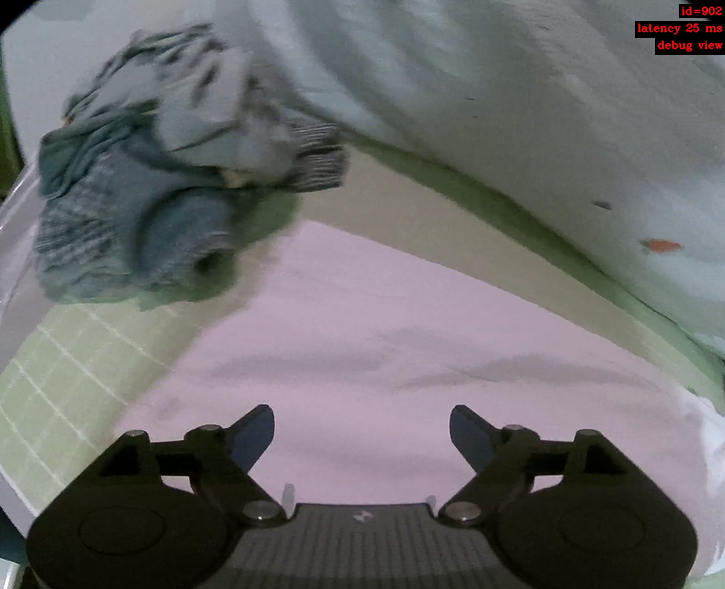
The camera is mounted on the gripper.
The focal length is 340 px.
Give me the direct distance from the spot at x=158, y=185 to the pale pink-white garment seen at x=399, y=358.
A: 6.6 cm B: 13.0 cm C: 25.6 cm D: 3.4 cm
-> C: 25.6 cm
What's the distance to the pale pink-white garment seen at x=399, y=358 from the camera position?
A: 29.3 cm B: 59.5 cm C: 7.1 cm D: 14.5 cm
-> A: 29.3 cm
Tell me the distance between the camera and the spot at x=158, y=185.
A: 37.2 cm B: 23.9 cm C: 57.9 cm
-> B: 23.9 cm
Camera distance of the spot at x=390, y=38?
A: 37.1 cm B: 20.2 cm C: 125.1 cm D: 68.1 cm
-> A: 37.1 cm
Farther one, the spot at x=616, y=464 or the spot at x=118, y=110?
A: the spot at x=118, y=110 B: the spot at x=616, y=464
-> A: the spot at x=118, y=110
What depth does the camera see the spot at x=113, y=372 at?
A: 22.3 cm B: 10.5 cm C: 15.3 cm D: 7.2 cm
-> A: 22.3 cm
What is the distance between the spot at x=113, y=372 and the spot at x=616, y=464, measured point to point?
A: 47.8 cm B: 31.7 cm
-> B: 31.7 cm
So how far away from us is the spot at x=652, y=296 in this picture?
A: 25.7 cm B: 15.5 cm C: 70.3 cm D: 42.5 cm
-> D: 42.5 cm
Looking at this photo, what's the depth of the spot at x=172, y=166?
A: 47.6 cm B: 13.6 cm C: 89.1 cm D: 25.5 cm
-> D: 25.5 cm
